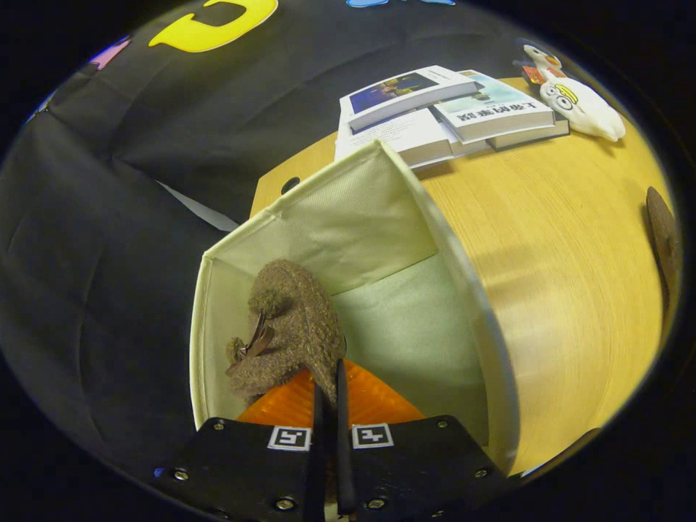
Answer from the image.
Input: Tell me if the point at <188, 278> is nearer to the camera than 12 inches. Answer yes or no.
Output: no
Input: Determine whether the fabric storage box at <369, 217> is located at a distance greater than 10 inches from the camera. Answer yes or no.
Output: no
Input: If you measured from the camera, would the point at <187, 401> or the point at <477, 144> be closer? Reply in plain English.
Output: From the camera's viewpoint, the closer of the point at <187, 401> and the point at <477, 144> is the point at <477, 144>.
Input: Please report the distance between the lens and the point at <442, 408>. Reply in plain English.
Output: Measured from the camera, the point at <442, 408> is 7.0 inches away.
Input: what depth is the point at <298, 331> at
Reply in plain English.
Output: Measured from the camera, the point at <298, 331> is 5.1 inches away.
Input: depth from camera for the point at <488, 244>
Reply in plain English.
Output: The range from the camera to the point at <488, 244> is 9.3 inches.
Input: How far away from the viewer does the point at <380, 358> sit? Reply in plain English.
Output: Looking through the camera, the point at <380, 358> is about 9.4 inches away.
